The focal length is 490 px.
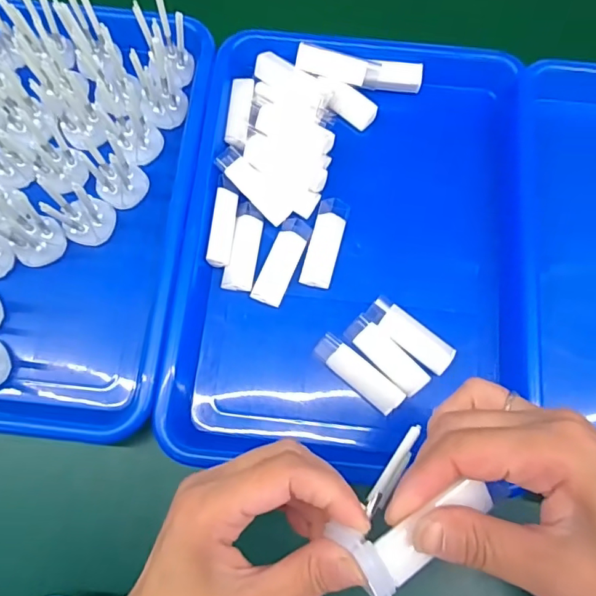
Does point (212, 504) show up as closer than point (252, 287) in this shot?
Yes

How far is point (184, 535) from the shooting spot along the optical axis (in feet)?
0.655

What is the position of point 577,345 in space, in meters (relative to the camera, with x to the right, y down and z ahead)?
(0.264, 0.045, 0.465)

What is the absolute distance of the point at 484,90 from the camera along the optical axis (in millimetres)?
394

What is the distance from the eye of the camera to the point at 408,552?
0.659 feet

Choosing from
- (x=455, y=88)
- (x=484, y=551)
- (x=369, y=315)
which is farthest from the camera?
(x=455, y=88)

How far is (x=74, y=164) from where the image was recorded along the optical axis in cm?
37.6

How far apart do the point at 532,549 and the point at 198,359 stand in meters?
0.234

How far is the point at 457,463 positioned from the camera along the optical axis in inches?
7.63

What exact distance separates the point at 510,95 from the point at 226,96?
22.4cm

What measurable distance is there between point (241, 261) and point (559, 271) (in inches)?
12.75

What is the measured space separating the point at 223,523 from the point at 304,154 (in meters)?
0.264

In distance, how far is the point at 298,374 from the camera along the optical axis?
34.6cm

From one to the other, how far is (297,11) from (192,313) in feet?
7.372

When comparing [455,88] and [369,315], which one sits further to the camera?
[455,88]

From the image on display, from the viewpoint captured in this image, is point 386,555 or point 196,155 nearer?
point 386,555

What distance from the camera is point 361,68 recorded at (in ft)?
1.259

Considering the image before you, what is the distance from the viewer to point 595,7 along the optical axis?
1.432 m

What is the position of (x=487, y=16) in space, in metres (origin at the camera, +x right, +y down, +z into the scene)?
(0.636, -0.943, 1.644)

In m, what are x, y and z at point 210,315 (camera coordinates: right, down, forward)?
(-0.063, 0.013, 0.353)

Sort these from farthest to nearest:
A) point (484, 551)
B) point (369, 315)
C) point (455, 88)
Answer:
point (455, 88), point (369, 315), point (484, 551)

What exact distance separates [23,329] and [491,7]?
181.7 centimetres

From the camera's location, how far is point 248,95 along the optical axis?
38.9 cm
